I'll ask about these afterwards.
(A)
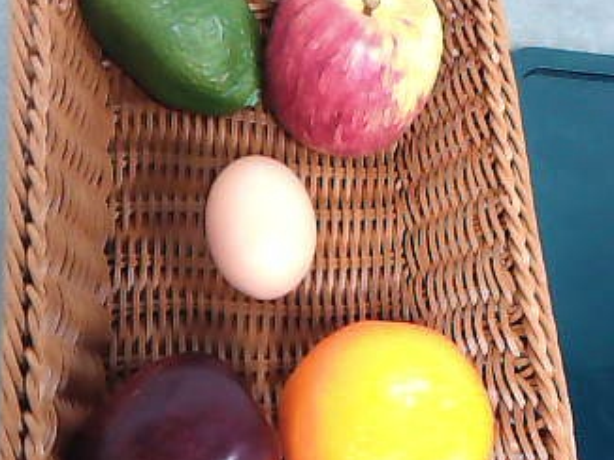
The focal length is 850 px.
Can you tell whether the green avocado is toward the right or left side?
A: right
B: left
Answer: B: left
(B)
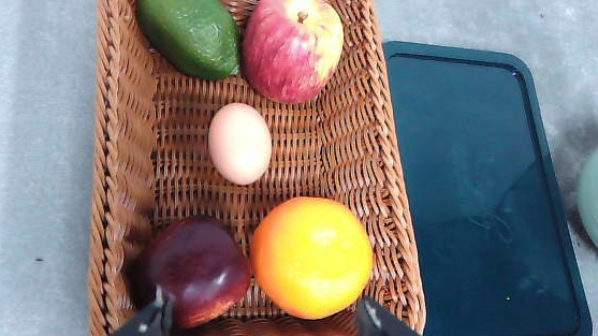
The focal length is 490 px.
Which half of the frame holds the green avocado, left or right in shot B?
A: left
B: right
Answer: A: left
